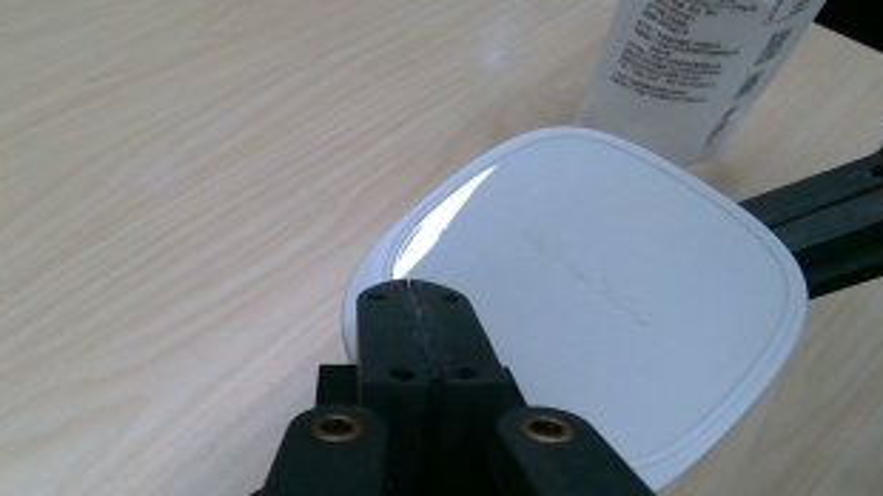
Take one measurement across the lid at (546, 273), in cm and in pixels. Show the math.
True size: about 7.1 cm
Edge pixels: (412, 214), (774, 373)
Apparent size = sqrt((774 - 412)^2 + (373 - 214)^2) = 395 px
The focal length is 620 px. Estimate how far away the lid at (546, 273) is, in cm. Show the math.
Distance from the camera = focal length * true size / apparent size = 620 * 7.1 / 395 = 11.1 cm
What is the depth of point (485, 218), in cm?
12.7
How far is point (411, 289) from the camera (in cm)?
10.8
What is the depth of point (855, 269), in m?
0.14
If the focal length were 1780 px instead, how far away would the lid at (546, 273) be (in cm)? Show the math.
Distance from the camera = focal length * true size / apparent size = 1780 * 7.1 / 395 = 32.0 cm
